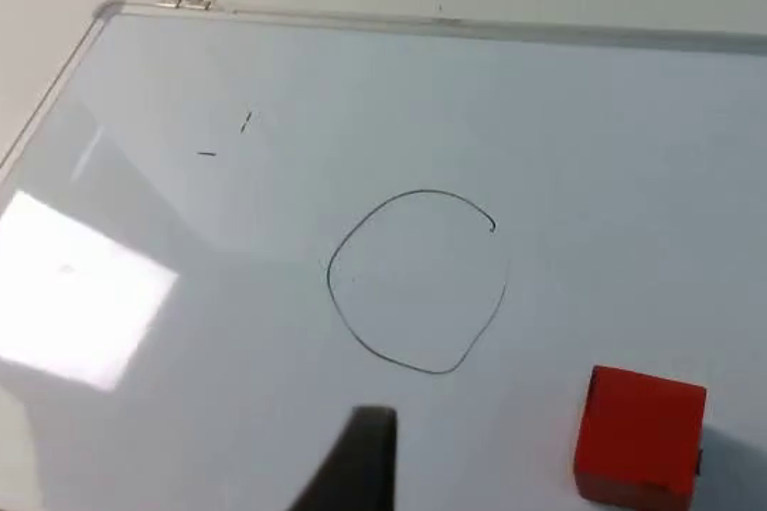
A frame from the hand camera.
Ignore everything else; how wide is the red cube at (640, 429)? (Unit: cm) Reply in plain English.
Best guess: 4.8 cm.
What's the camera's distance to the red cube at (640, 429)? (Unit: cm) Reply in plain English.
Close to 36.8 cm.
